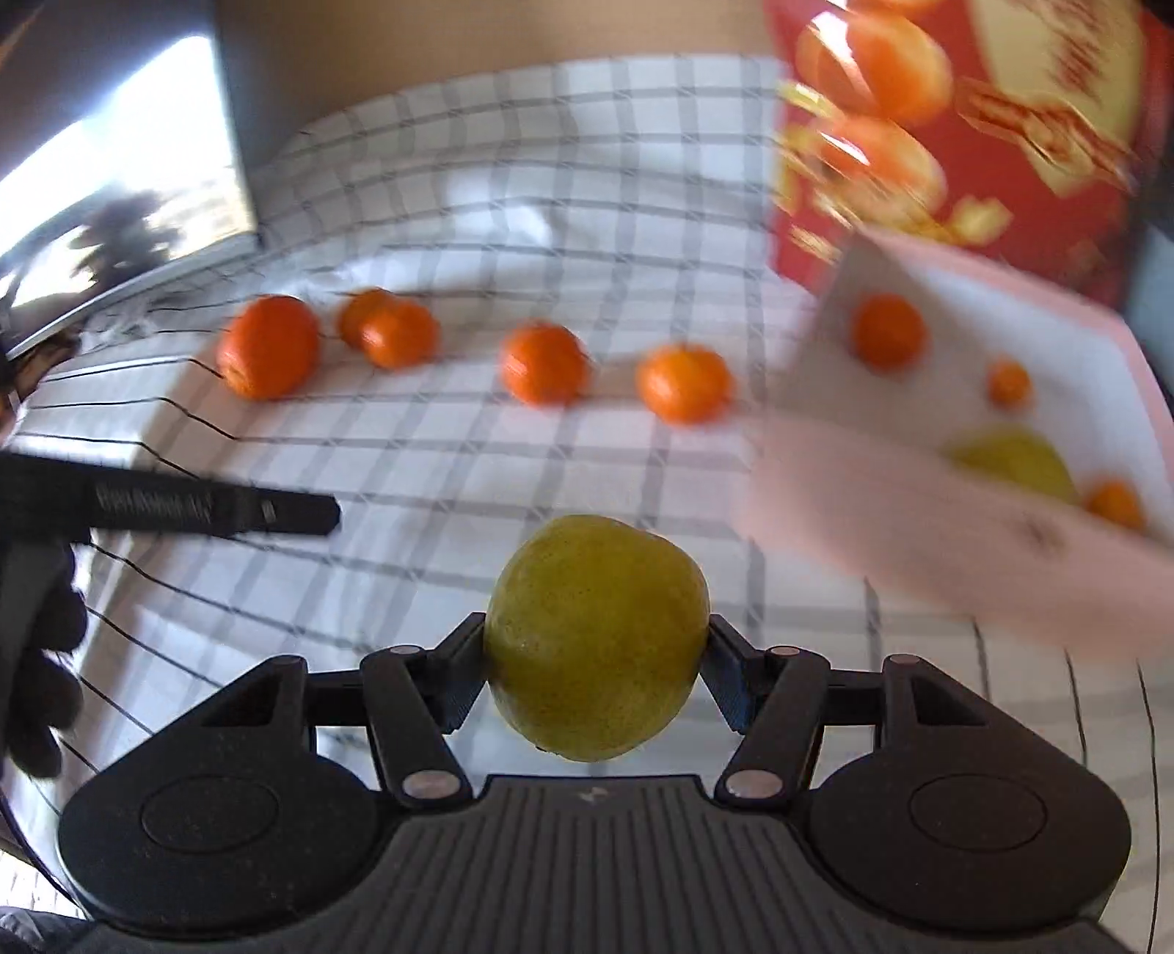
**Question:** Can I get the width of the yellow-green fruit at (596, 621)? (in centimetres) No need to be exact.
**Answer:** Roughly 5 cm.

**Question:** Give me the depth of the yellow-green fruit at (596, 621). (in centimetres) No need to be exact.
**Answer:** The depth is 10 cm.

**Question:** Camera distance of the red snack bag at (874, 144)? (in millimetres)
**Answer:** The camera is 239 mm from the red snack bag at (874, 144).

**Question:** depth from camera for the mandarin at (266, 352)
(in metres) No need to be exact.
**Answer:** Depth: 0.30 m.

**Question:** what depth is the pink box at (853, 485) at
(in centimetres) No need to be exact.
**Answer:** Roughly 17 cm.

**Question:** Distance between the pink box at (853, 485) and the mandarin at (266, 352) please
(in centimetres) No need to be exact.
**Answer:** Estimated: 34 cm.

